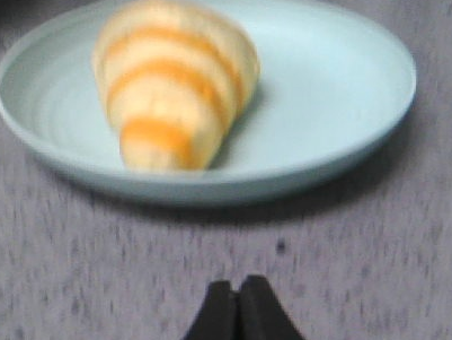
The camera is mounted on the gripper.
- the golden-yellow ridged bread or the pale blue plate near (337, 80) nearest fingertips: The golden-yellow ridged bread
